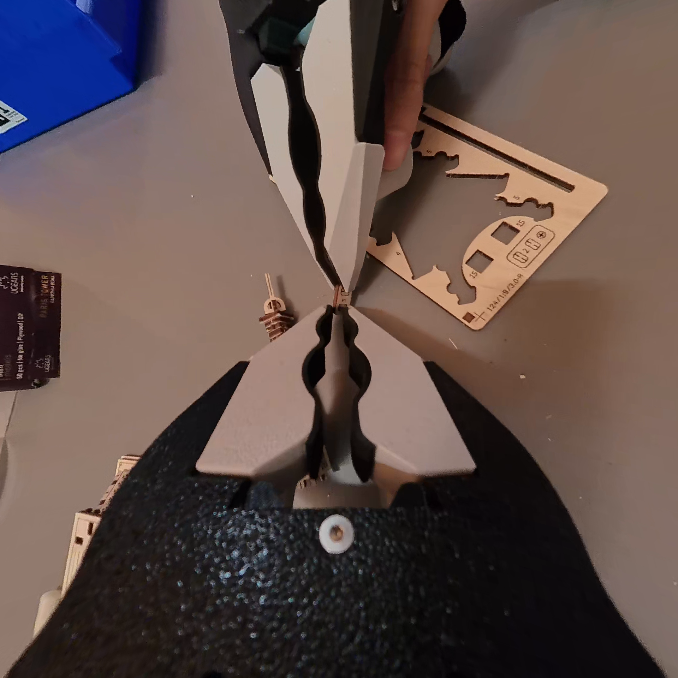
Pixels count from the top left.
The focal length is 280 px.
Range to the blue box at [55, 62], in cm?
22.4

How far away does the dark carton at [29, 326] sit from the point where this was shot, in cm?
21.2

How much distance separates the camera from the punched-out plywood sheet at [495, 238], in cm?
14.4

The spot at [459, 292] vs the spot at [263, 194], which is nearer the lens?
spot at [459, 292]

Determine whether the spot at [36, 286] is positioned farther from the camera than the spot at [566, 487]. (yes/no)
Yes

